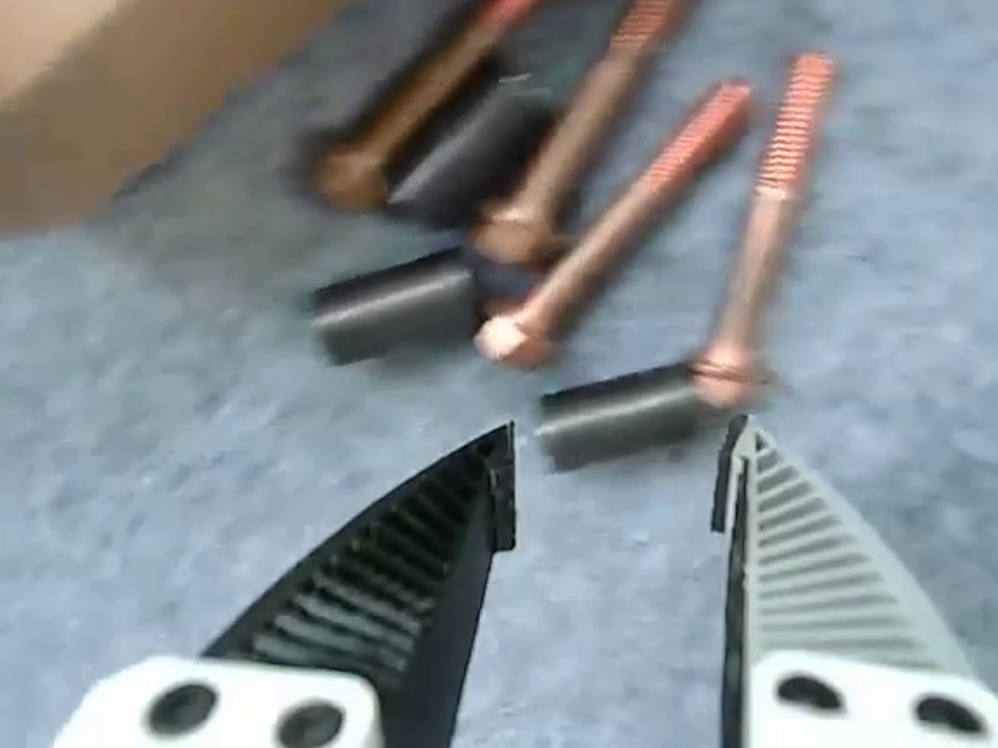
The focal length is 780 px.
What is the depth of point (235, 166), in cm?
17.8
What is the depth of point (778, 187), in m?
0.165
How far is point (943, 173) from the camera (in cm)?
17.1
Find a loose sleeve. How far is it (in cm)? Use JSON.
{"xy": [607, 414], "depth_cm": 17.2}
